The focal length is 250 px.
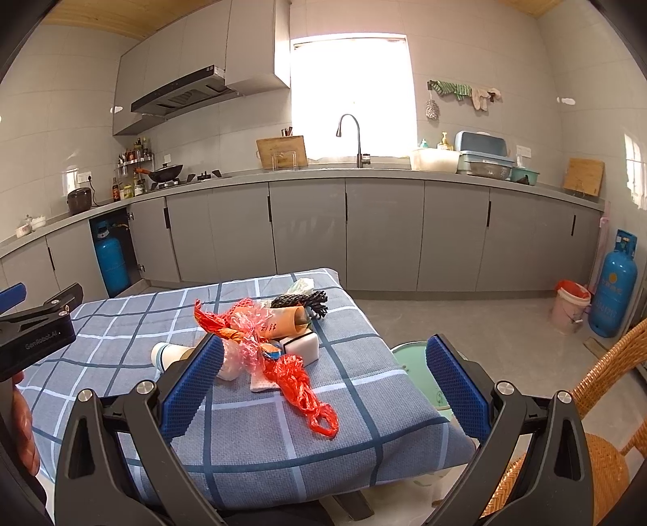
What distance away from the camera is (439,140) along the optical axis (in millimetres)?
1546

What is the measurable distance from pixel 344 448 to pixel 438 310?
1302 millimetres

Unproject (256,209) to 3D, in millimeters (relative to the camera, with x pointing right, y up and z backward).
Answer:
(-392, 321, -1386)

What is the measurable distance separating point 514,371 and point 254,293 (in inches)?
45.26

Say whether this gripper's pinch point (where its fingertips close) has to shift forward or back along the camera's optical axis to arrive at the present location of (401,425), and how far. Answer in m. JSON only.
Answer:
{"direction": "forward", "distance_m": 0.129}

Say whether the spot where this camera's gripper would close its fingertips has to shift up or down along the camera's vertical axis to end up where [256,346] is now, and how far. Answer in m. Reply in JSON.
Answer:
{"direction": "down", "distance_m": 0.073}

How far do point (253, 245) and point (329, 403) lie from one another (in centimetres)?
128.8

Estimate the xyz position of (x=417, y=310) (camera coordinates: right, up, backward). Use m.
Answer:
(0.539, -0.265, -1.372)

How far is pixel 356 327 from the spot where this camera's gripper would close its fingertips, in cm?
35.6

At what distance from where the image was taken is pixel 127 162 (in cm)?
169.3

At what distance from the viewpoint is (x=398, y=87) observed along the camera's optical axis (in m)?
1.458

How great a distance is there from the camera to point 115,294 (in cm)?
148.1

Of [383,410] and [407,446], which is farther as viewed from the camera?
[383,410]

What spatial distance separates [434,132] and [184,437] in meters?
2.035

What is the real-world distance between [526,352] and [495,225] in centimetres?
73.5

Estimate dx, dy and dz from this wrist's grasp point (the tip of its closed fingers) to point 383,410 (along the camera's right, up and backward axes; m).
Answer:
(0.076, -0.155, -0.155)

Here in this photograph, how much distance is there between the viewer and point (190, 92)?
1408 millimetres

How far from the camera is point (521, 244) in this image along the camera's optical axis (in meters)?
1.195

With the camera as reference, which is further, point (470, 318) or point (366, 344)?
point (470, 318)

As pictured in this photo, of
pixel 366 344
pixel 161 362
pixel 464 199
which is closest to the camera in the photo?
pixel 161 362

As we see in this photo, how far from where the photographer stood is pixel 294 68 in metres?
1.501

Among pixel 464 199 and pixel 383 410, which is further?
pixel 464 199

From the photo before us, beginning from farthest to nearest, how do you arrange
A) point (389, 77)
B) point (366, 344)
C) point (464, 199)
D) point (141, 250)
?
point (141, 250)
point (389, 77)
point (464, 199)
point (366, 344)

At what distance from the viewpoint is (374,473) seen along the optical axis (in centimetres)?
21.8

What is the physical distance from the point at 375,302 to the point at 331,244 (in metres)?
0.447

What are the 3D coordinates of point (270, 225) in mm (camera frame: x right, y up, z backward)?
(-315, 228, -1412)

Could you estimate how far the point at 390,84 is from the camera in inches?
57.49
